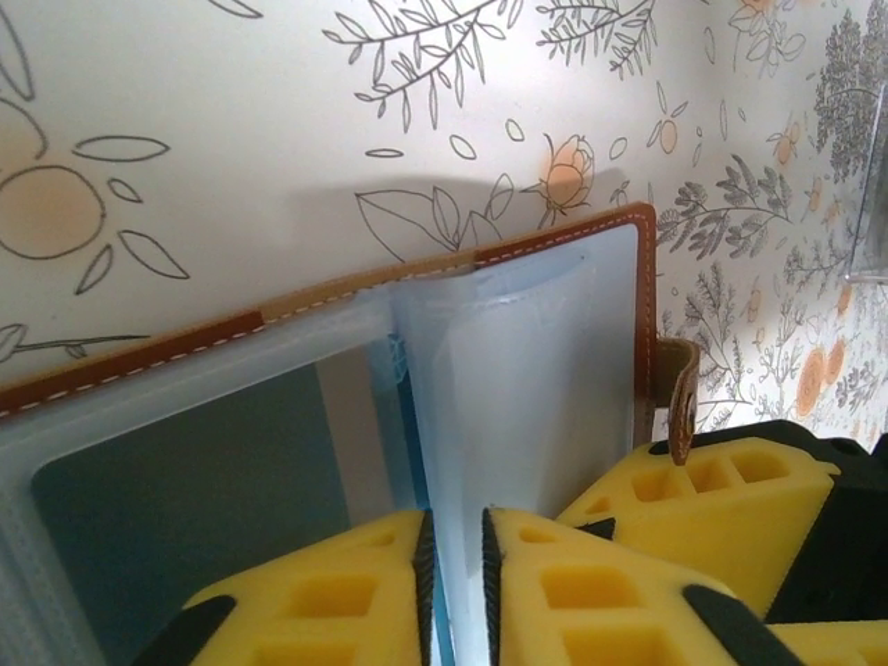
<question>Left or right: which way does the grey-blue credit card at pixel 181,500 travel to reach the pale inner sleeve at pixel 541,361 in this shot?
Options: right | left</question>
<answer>right</answer>
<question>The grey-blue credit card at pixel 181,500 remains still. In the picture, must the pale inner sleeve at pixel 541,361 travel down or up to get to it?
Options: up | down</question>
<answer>down</answer>
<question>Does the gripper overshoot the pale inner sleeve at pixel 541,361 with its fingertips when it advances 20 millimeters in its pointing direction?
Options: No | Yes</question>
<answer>No</answer>
